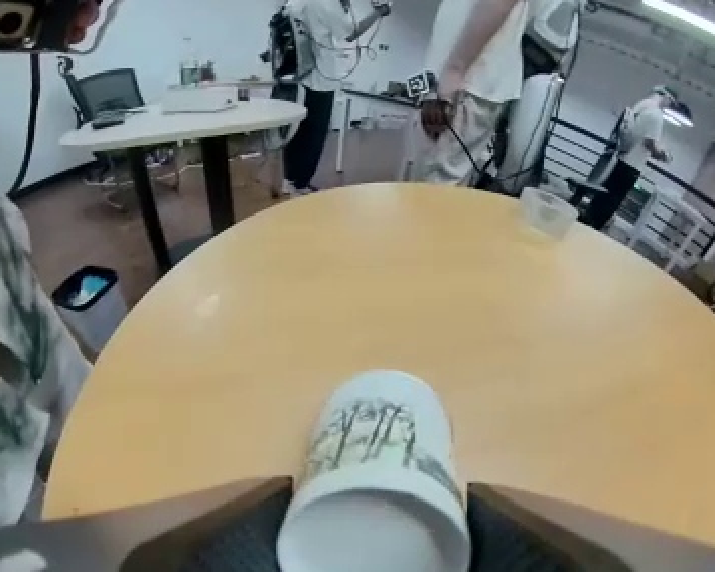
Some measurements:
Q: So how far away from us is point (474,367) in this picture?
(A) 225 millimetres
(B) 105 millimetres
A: (A)
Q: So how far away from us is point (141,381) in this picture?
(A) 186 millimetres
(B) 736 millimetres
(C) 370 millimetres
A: (A)
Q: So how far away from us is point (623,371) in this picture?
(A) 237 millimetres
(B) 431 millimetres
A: (A)
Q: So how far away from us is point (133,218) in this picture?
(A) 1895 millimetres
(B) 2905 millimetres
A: (A)
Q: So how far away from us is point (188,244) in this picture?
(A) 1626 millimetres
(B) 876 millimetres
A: (A)
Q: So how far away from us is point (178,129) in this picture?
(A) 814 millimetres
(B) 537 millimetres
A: (A)
